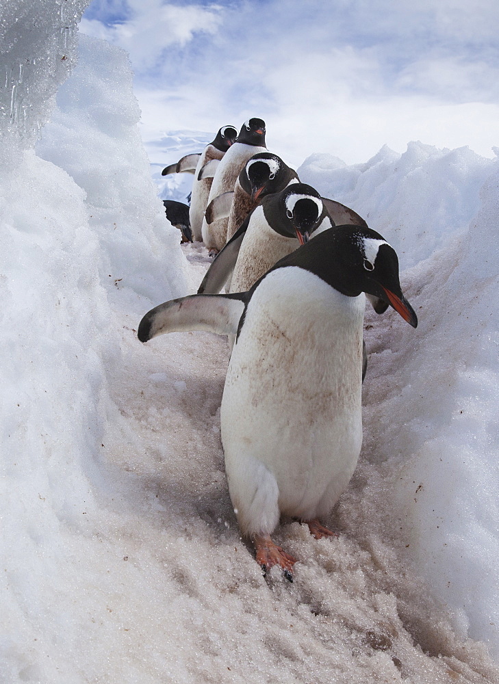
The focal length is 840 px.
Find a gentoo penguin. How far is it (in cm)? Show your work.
Location: (293, 376)
Edges: (263, 570), (321, 234)
Span in pixels = √((321 − 263)² + (570 − 234)²) = 341 px
Actual span ≈ 62.0 cm
Distance = focal length × actual span / span in pixels = 840 × 62.0 / 341 = 152.7 cm
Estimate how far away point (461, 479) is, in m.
1.550
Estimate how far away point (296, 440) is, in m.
1.526
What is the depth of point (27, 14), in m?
1.357
